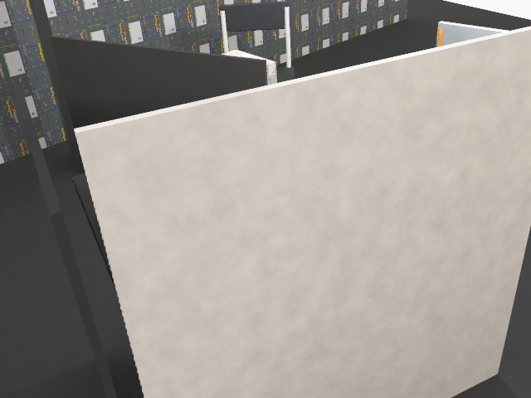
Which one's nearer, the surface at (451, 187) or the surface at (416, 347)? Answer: Checking the surface at (451, 187) against the surface at (416, 347), the one with less depth is the surface at (451, 187).
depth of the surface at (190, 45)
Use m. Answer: The surface at (190, 45) is at a depth of 4.25m.
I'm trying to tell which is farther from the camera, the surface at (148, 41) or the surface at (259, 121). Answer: Of the surface at (148, 41) and the surface at (259, 121), the more distant from the viewpoint is the surface at (148, 41).
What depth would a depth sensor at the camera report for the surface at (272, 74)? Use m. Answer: From the viewpoint of this photo, the surface at (272, 74) is 1.58m away.
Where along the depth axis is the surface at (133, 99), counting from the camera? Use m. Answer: The range from the camera to the surface at (133, 99) is 1.22m.
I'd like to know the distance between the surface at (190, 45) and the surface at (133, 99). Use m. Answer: The vector from the surface at (190, 45) to the surface at (133, 99) has a length of 3.20m.
